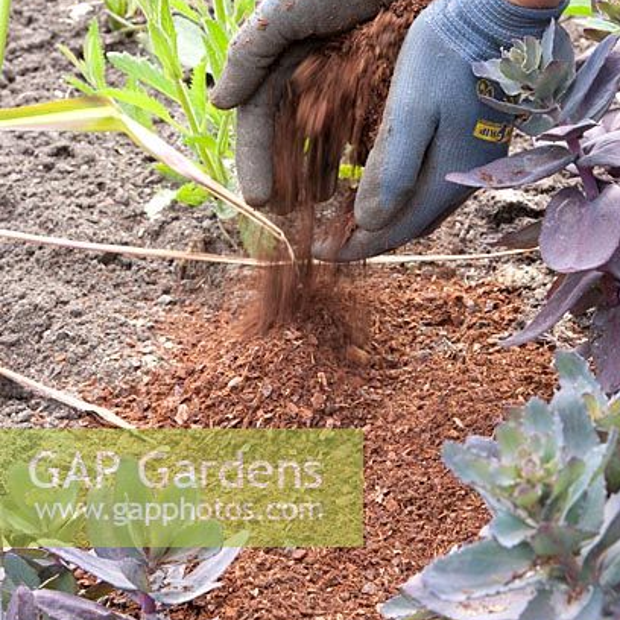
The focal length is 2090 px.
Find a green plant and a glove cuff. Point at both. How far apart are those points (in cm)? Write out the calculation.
Green plant: at (158, 6), depth ≈ 139.5 cm
Glove cuff: at (485, 12), depth ≈ 129.7 cm
Gap in the image plane ≈ 21.4 cm
Depth gap = 139.5 − 129.7 = 9.8 cm
Total distance = √(gap in the image plane² + depth gap²) = √(21.4² + 9.8²) = 23.5 cm
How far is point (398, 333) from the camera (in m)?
1.391
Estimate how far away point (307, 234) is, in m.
1.388
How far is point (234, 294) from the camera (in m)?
1.431
